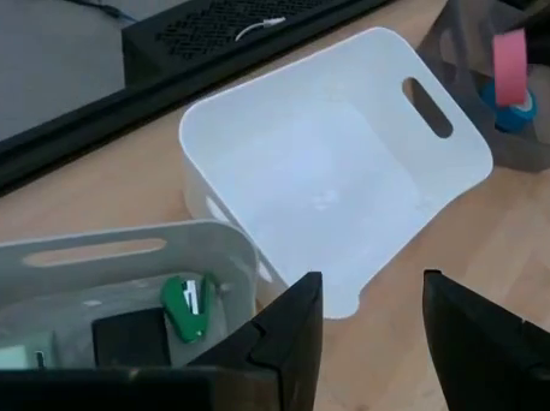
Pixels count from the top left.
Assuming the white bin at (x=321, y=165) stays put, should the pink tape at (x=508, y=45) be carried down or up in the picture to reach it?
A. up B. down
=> B
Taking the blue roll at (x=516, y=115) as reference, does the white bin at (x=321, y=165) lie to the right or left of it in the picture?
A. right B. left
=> B
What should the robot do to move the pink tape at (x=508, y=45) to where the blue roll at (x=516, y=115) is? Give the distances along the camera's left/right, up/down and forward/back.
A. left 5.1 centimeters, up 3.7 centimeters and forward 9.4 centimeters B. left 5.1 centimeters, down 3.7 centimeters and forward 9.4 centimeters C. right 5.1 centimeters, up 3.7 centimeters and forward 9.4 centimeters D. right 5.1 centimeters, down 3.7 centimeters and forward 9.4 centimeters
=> D
